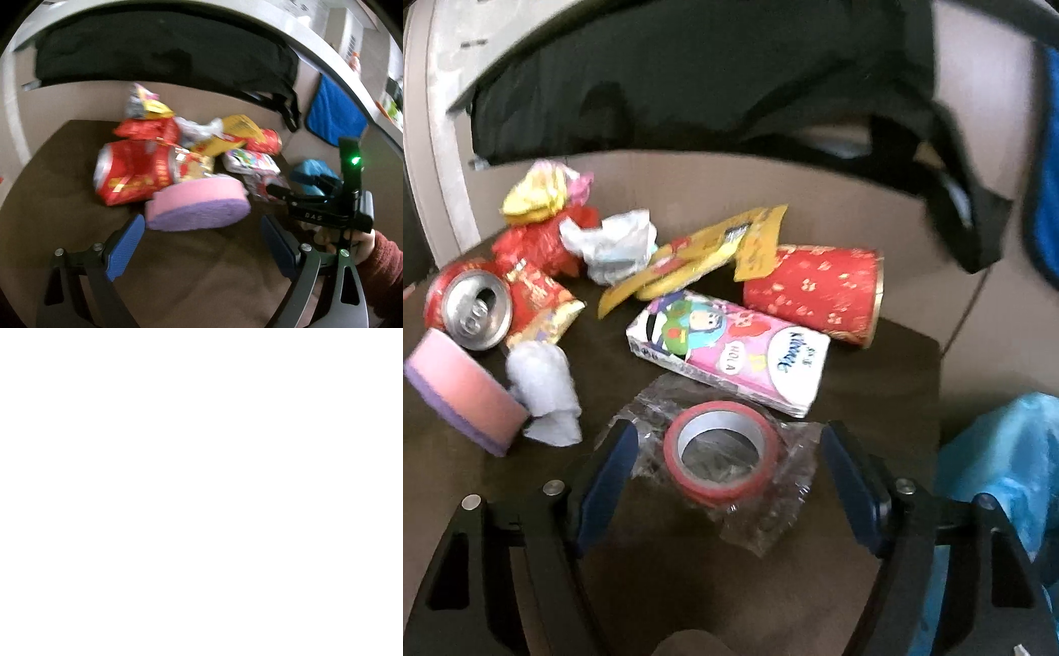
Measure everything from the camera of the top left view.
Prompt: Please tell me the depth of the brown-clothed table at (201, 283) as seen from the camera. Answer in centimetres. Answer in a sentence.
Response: The camera's distance to the brown-clothed table at (201, 283) comes out to 13.1 cm.

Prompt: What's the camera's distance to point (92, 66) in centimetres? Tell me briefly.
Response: The depth of point (92, 66) is 21.0 cm.

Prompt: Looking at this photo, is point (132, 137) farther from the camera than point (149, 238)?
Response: Yes.

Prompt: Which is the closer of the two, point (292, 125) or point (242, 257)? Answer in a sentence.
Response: Between point (292, 125) and point (242, 257), the one closer to the camera is point (242, 257).

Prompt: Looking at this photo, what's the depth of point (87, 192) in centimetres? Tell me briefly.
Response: The depth of point (87, 192) is 16.8 cm.

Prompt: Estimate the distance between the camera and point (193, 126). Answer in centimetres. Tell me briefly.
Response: From the lens, point (193, 126) is about 23.5 cm away.

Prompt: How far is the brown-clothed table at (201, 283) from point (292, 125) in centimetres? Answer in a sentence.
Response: The distance from the brown-clothed table at (201, 283) to point (292, 125) is 37.3 cm.

